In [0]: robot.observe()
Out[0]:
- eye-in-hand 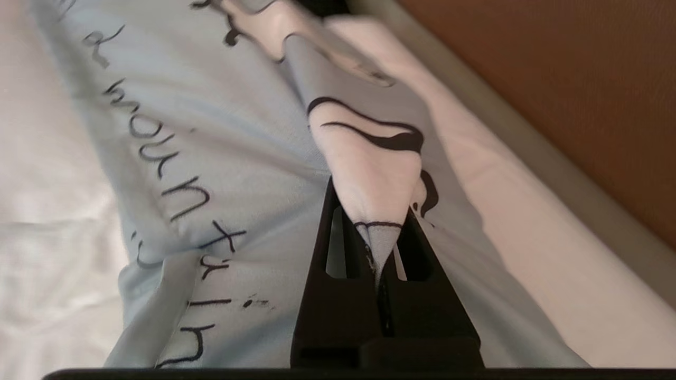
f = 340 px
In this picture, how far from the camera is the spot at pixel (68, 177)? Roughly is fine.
440 millimeters
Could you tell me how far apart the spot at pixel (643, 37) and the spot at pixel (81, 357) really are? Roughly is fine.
668 millimeters
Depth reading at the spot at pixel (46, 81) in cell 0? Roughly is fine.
443 millimeters
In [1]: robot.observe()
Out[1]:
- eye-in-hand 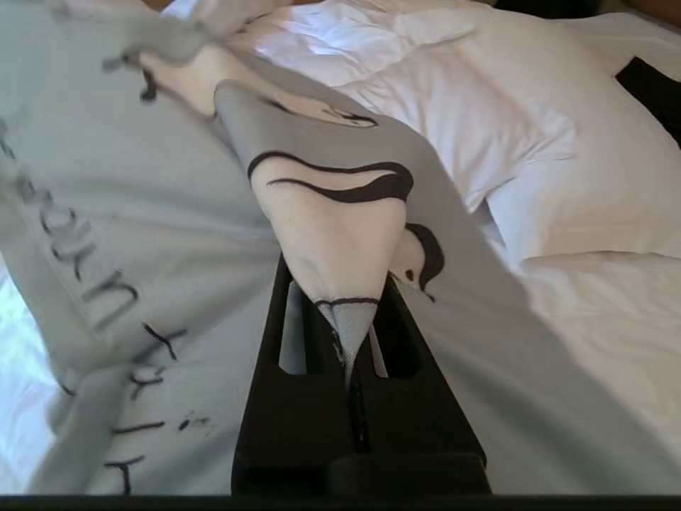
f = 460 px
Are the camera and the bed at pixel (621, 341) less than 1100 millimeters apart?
yes
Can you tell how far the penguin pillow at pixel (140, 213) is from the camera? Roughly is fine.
127 millimeters
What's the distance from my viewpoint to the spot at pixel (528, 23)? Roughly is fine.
1098 millimeters
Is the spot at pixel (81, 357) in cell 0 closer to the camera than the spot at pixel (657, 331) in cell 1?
yes
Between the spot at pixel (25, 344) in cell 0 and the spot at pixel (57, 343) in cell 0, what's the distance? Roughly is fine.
31 millimeters
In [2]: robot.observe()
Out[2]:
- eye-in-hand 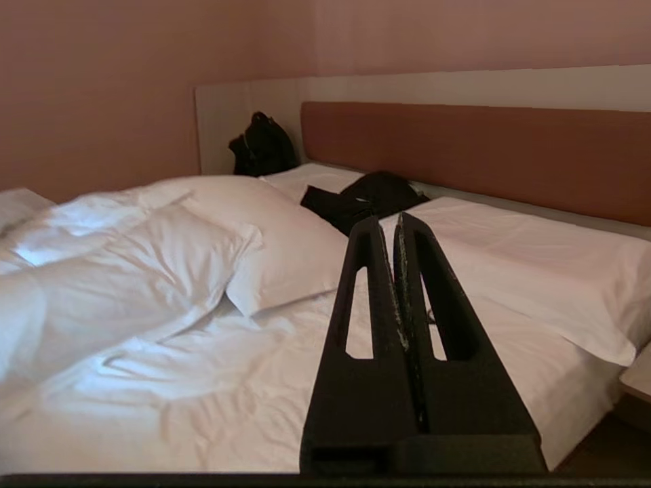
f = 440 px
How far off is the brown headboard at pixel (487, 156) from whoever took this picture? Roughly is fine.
1443 millimeters
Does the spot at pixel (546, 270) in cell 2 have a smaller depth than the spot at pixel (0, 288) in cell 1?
no
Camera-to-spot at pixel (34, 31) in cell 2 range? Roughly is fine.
2113 millimeters
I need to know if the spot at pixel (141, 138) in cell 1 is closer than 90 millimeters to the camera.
no
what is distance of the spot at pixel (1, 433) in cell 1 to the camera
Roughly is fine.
524 millimeters
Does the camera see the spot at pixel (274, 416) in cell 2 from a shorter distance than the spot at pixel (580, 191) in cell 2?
yes
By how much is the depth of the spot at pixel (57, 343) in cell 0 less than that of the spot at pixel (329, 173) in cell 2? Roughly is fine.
1710 millimeters
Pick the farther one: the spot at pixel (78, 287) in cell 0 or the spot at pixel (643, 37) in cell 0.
the spot at pixel (78, 287) in cell 0
